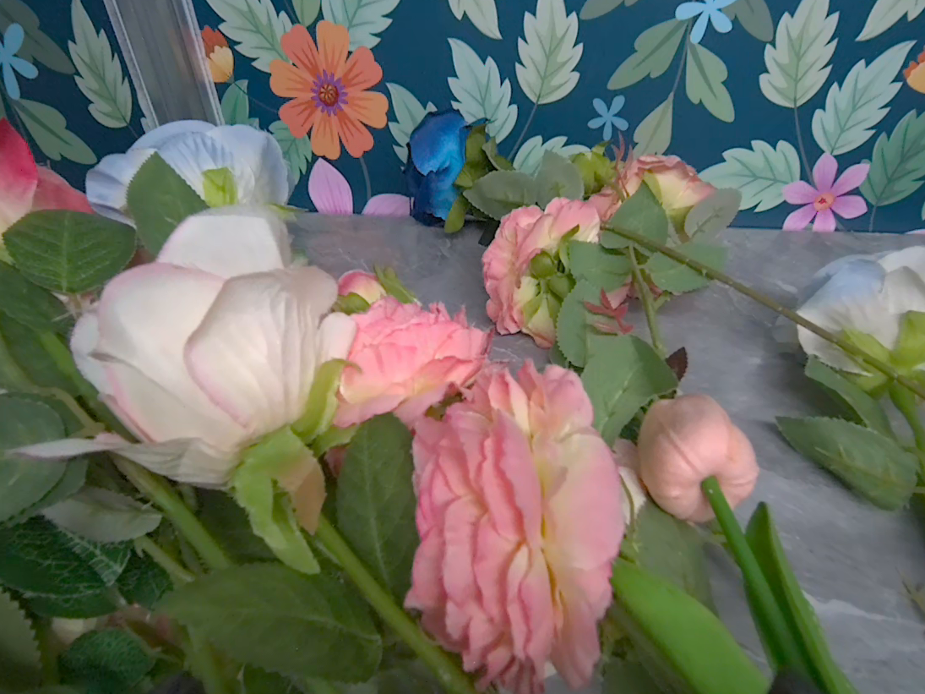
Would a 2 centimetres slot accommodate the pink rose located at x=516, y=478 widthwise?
no

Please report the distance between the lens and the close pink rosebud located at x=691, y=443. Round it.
about 18 centimetres

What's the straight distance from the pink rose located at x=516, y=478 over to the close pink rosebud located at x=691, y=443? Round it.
about 7 centimetres

